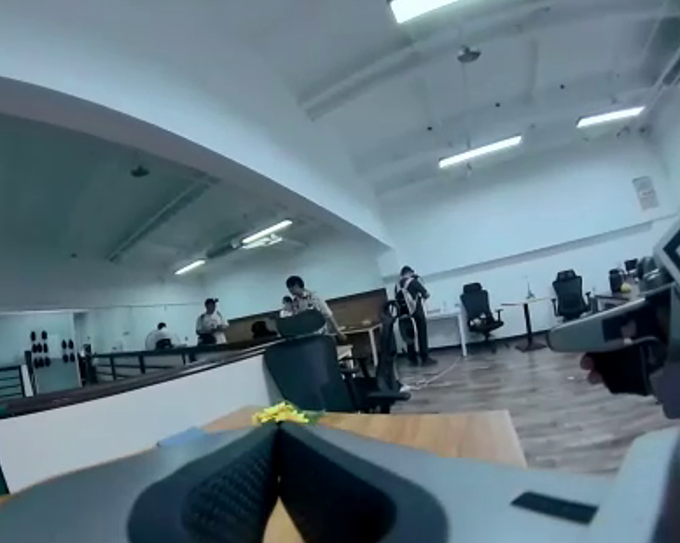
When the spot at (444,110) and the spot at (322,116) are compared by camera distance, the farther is the spot at (444,110).
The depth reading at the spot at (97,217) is three hundred thirty-eight centimetres.
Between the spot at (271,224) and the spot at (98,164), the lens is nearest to the spot at (98,164).
